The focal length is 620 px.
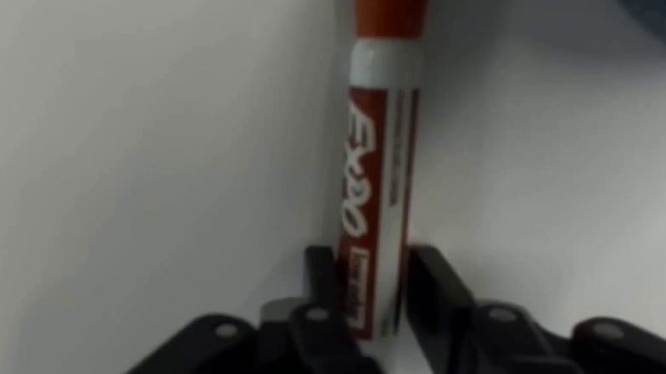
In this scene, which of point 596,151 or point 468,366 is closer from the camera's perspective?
point 468,366

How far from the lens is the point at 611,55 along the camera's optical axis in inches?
6.14

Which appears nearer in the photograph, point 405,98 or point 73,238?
point 405,98

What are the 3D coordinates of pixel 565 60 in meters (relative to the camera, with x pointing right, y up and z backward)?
(0.054, 0.030, -0.157)

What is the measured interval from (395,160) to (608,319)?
0.055 meters

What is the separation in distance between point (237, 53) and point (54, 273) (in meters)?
0.086

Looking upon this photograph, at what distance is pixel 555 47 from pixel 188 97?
0.091 meters

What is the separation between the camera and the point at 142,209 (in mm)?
172

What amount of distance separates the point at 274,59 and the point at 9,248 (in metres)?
0.098

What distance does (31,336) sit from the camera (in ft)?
0.605

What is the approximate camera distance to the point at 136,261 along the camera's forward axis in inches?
6.93

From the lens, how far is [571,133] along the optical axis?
0.527 ft

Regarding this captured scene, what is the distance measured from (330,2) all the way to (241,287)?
0.264 ft

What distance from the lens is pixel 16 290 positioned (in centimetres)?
18.1

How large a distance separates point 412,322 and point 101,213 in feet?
0.303

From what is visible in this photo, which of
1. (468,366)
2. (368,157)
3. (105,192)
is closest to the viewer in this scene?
(468,366)

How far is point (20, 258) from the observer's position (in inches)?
7.00

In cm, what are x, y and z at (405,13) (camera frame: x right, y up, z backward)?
(1.6, 3.9, -14.5)

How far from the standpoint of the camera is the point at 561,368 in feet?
0.345

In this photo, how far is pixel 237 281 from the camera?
17.6 cm

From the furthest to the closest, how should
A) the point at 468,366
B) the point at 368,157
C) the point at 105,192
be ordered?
the point at 105,192, the point at 368,157, the point at 468,366

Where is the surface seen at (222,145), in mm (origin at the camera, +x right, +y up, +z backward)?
(-30, 11, -166)

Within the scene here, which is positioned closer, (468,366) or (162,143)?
(468,366)
